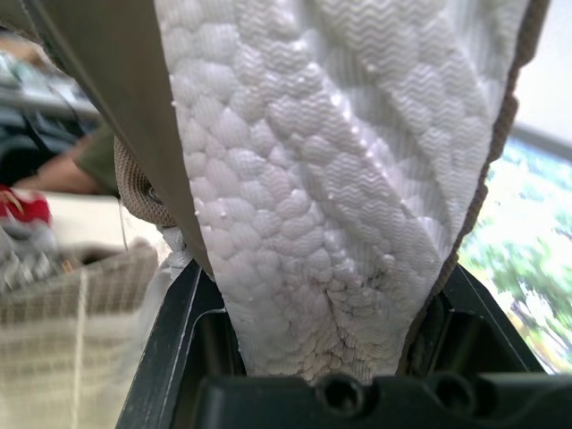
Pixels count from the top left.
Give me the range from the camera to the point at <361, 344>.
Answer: About 6.9cm.
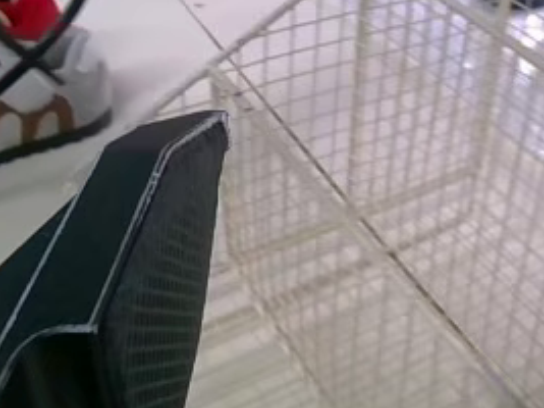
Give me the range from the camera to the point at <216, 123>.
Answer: About 9.9cm.
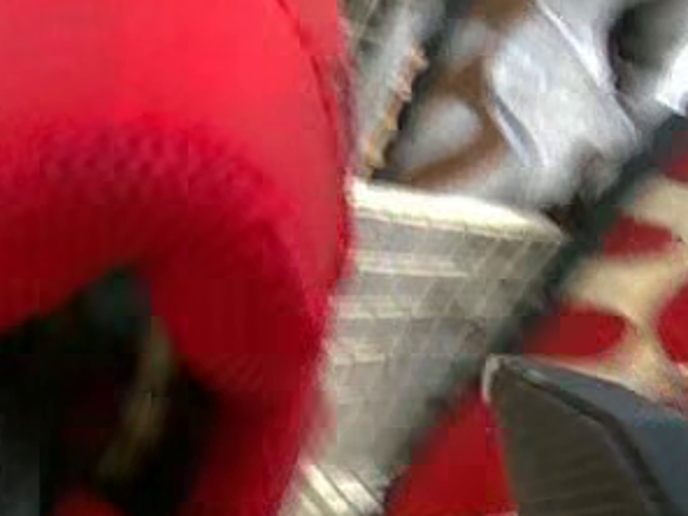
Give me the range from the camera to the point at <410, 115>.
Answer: About 26.8cm.
